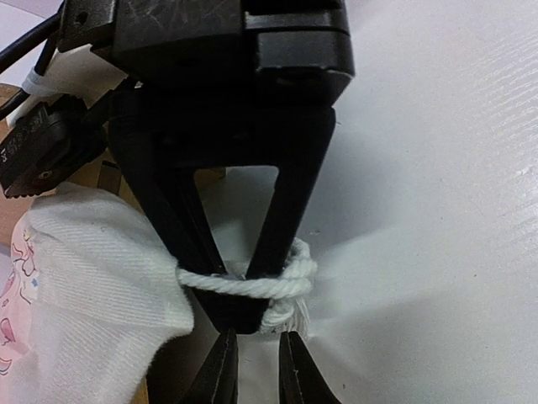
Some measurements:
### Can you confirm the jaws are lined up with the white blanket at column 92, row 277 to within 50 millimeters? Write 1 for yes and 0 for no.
0

